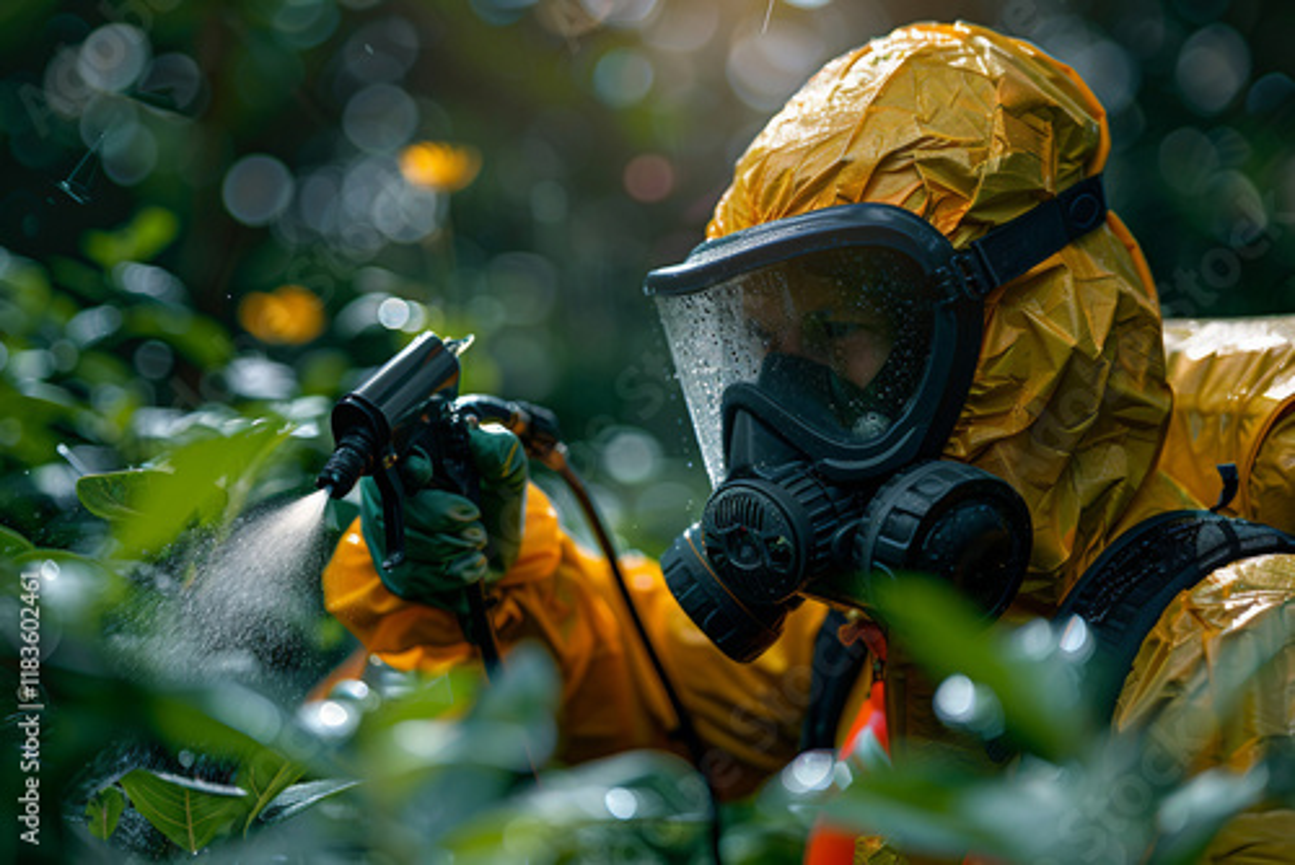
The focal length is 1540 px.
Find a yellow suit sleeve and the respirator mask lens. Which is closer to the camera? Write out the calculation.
Yellow suit sleeve: at (599, 651), depth: about 103.1 cm
Respirator mask lens: at (804, 350), depth: about 84.7 cm
Depths: 84.7 < 103.1
Answer: respirator mask lens
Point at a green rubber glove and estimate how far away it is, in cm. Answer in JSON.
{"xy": [451, 524], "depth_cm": 90.8}
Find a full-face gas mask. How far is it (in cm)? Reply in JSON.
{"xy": [843, 410], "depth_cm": 83.9}
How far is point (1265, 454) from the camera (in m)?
0.86
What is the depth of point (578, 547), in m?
1.08
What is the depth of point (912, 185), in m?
0.82
